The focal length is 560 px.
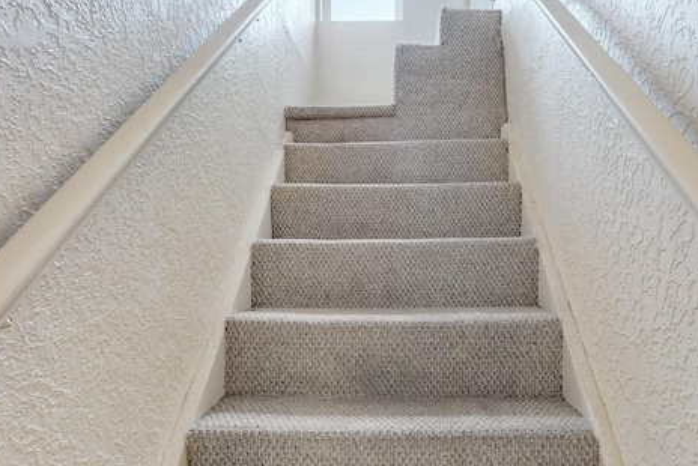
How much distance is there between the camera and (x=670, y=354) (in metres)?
0.78

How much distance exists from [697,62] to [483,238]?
93 centimetres

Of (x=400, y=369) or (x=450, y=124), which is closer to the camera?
(x=400, y=369)

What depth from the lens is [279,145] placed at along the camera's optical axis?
78.0 inches

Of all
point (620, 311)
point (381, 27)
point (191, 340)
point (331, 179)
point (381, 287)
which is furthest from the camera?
point (381, 27)

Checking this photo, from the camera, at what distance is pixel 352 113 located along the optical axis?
86.3 inches

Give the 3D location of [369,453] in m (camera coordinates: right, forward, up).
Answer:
(0.04, 1.04, -0.42)

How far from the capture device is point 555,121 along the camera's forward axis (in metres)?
1.39

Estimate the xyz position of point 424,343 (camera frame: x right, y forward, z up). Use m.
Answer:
(0.17, 1.26, -0.25)

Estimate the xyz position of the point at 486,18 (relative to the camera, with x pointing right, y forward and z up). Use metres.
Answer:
(0.56, 2.28, 0.86)

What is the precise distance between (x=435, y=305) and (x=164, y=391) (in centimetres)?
74

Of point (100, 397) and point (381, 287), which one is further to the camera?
point (381, 287)

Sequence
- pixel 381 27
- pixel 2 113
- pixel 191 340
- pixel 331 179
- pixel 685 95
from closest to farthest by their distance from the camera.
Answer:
1. pixel 2 113
2. pixel 685 95
3. pixel 191 340
4. pixel 331 179
5. pixel 381 27

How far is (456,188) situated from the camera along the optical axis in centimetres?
173

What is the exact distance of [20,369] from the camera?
633mm

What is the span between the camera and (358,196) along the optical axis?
1756mm

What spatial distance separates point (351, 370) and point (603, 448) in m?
0.54

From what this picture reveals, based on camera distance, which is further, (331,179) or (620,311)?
(331,179)

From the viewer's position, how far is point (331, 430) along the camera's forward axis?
1.06m

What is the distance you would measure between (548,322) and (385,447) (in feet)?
1.57

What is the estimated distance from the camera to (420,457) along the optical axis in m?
1.03

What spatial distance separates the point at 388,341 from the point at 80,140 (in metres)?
0.78

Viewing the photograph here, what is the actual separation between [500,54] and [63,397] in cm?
201
